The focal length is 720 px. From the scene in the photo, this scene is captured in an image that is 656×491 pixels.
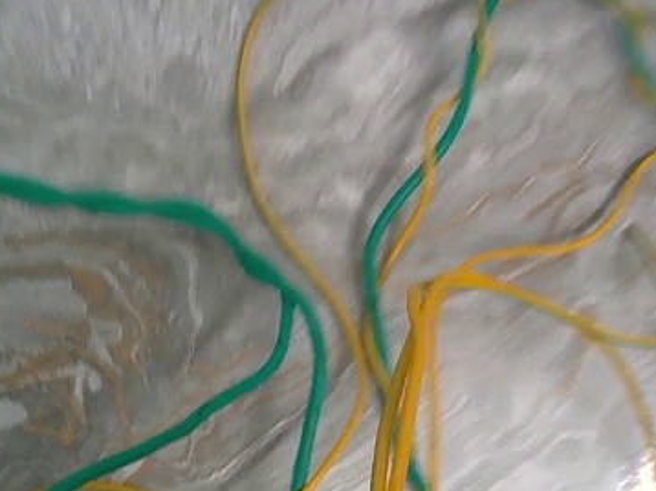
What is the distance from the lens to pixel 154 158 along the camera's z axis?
0.182 meters

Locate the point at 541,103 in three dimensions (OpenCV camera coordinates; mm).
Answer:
(59, -39, 196)

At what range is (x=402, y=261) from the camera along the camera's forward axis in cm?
18.3

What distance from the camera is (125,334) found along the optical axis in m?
0.172

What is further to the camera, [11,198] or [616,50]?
[616,50]

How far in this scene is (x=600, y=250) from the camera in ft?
0.620

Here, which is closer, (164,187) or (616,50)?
(164,187)

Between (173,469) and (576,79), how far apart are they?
0.484 feet

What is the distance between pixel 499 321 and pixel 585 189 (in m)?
0.045

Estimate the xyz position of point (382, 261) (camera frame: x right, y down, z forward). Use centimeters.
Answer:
(1.4, 0.4, 18.3)

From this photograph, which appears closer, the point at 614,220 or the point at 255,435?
the point at 255,435

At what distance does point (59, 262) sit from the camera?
17.4cm

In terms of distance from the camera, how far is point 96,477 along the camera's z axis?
164 mm

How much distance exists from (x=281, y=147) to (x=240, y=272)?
3.4 centimetres

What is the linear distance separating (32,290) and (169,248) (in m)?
0.033

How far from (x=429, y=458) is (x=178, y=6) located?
0.432 feet

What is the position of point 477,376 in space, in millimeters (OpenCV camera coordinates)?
(38, 33, 178)

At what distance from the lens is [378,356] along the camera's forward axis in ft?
0.576

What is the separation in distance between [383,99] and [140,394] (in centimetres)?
9.7

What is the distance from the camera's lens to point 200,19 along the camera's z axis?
19.1 cm

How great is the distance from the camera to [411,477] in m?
0.170
